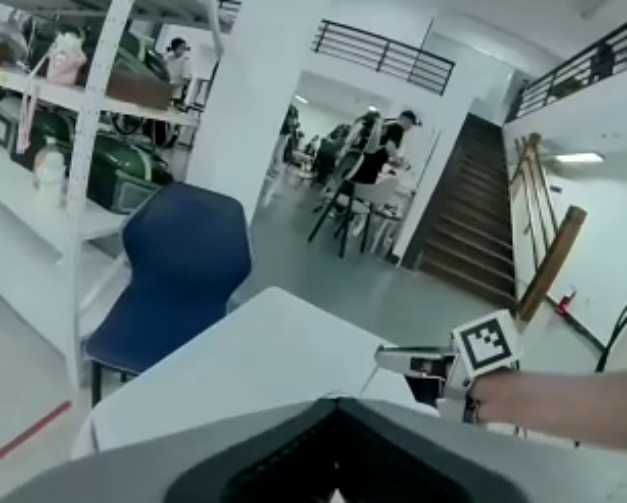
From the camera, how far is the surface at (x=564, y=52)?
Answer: roughly 14.2 feet
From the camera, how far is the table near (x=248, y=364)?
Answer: roughly 2.0 feet
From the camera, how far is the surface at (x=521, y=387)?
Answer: roughly 1.0 feet
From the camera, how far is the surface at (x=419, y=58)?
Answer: roughly 17.8 feet
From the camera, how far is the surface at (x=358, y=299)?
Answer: roughly 7.3 feet
